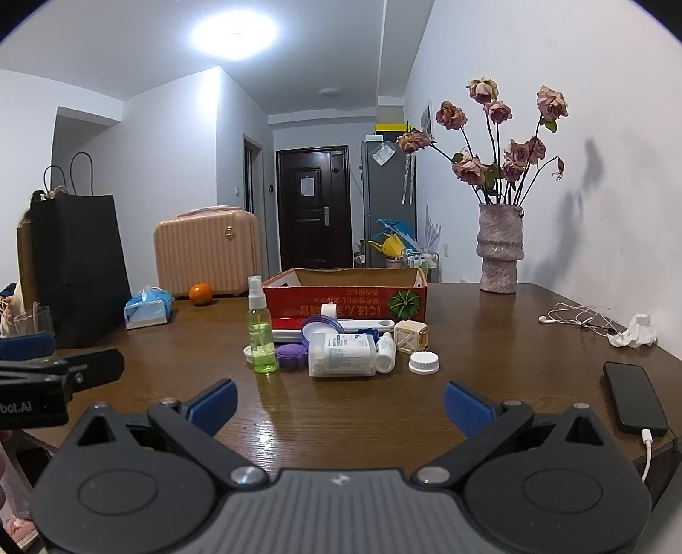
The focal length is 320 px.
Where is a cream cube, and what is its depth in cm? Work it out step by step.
Location: (411, 336)
Endpoints: (394, 337), (428, 337)
Apparent size = 428 - 394 = 34 px
Physical size ≈ 5.2 cm
Distance = focal length * physical size / apparent size = 320 * 5.2 / 34 = 48.9 cm
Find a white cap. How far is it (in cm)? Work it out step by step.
Location: (423, 362)
Endpoints: (408, 363), (439, 363)
Apparent size = 439 - 408 = 31 px
Physical size ≈ 4.1 cm
Distance = focal length * physical size / apparent size = 320 * 4.1 / 31 = 42.3 cm
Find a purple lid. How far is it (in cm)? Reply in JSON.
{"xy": [291, 354], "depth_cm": 42.8}
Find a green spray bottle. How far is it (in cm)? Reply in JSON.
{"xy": [261, 336], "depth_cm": 40.1}
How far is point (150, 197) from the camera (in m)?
2.81
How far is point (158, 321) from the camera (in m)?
0.63
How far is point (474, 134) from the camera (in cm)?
134.2
